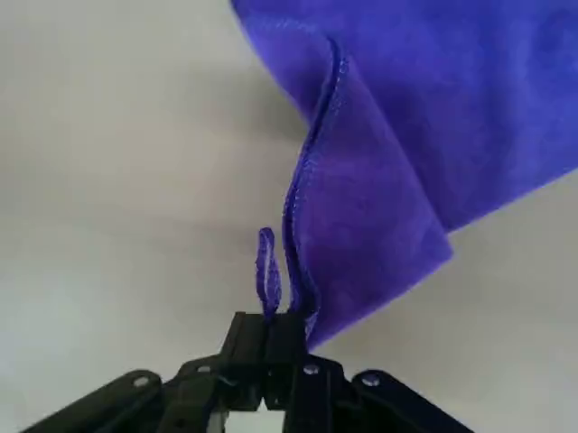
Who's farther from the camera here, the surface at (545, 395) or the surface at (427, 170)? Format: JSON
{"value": "surface at (545, 395)"}

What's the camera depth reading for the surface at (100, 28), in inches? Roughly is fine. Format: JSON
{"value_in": 8}

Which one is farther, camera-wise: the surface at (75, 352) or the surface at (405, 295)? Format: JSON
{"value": "surface at (75, 352)"}

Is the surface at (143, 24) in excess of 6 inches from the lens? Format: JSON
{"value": true}

